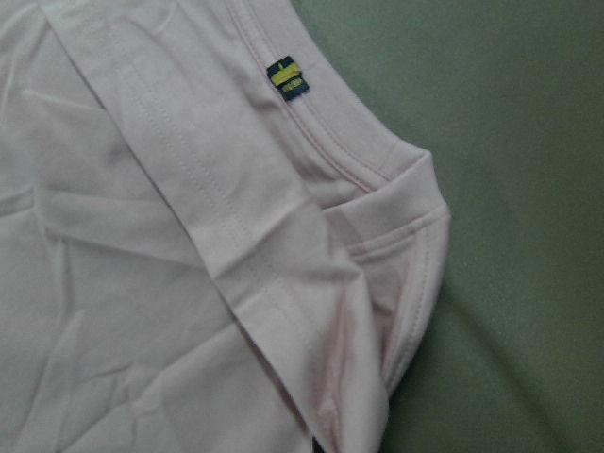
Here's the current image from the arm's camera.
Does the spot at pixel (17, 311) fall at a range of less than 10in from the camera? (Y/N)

Y

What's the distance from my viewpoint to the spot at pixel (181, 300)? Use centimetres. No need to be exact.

18cm

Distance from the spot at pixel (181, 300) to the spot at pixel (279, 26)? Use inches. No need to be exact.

5in

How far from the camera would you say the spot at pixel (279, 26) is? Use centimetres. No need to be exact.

18cm

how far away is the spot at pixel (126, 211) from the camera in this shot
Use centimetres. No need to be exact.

18cm

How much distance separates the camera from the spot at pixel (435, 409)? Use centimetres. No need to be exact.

17cm

